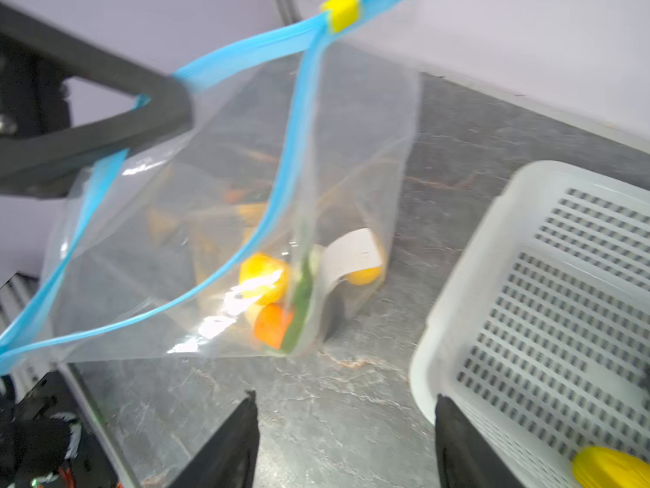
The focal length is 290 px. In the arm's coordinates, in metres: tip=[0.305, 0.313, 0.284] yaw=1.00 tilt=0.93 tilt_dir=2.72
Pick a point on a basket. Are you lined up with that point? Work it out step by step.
Basket: pixel (488, 248)
Where the gripper would land if lowered straight down: (390, 401)
Error right in the image ~ 0.106 m
Error up in the image ~ 0.122 m
Image right, in the arm's axes = (cos(yaw), sin(yaw)) = (cos(1.00), sin(1.00)) = (0.540, 0.841)
Image up, in the arm's axes = (-sin(yaw), cos(yaw)) = (-0.841, 0.540)
Move = error right * image right + error up * image up = 0.106 * (0.540, 0.841) + 0.122 * (-0.841, 0.540) = (-0.045, 0.155) m
Goal = tip + move = (0.305, 0.313) + (-0.045, 0.155) = (0.260, 0.468) m
Length of the move = sqrt((-0.045)**2 + 0.155**2) = 0.161 m
Lined up (within 0.02 m)? 0.161 >= 0.02, so no
